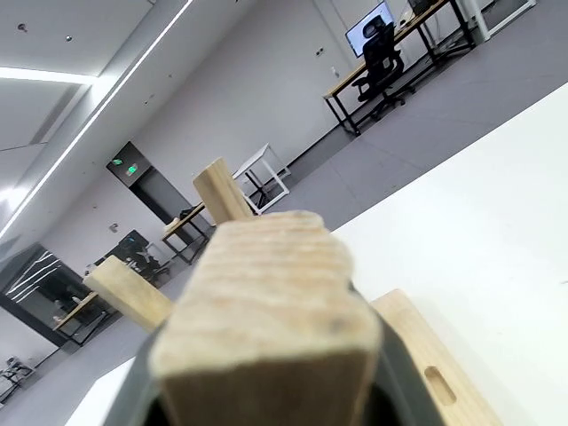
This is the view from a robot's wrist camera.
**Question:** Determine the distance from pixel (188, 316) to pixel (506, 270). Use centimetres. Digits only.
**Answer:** 30.0

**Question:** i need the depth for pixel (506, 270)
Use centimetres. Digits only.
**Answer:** 24.9

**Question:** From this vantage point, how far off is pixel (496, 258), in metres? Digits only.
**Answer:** 0.263

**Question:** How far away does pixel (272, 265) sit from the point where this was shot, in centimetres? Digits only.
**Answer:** 6.5

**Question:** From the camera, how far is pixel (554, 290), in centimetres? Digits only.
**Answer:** 21.0

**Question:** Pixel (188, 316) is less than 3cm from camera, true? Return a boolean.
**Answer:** False

